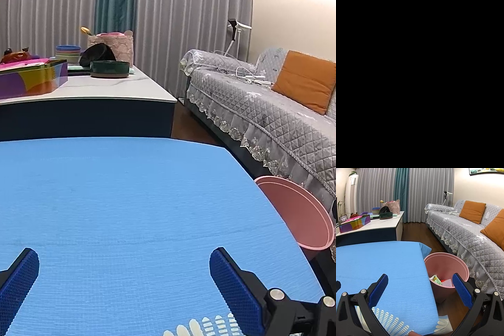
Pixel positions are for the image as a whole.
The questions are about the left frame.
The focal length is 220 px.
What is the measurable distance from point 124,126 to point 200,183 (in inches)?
8.58

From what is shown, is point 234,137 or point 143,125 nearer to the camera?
point 143,125

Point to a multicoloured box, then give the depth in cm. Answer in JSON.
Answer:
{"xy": [17, 81], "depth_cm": 38.1}

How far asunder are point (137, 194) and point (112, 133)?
0.209 m

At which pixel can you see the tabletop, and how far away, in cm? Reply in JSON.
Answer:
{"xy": [90, 205], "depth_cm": 28.4}

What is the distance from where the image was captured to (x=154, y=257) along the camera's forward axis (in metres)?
0.233

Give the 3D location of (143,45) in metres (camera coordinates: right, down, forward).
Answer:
(-0.190, -1.283, 1.980)

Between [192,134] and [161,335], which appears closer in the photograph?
[161,335]

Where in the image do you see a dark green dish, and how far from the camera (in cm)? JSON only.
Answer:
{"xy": [109, 68], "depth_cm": 67.3}

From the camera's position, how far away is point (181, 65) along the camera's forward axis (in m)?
1.828

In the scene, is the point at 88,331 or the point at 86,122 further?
the point at 86,122

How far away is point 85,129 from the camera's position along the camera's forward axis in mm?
452

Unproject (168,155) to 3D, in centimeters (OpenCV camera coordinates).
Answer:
(0.1, -2.6, 45.2)

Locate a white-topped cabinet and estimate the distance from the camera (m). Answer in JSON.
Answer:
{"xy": [69, 100], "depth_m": 0.410}

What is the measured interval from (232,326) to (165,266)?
0.339ft

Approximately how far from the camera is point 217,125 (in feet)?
4.356

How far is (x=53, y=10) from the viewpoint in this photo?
1511 millimetres

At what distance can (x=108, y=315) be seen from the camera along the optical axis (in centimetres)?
16.1

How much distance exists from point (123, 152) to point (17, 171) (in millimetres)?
212

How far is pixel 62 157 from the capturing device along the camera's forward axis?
382mm

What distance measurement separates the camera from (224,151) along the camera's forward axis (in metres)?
0.530
